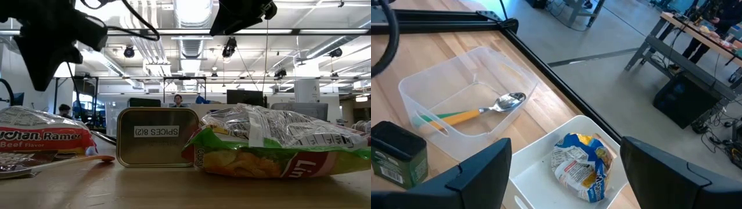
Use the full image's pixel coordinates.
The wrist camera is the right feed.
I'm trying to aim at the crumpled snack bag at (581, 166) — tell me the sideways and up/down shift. Right 3.4 cm; down 12.8 cm.
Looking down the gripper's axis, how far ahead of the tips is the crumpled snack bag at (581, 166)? 16.8 cm.
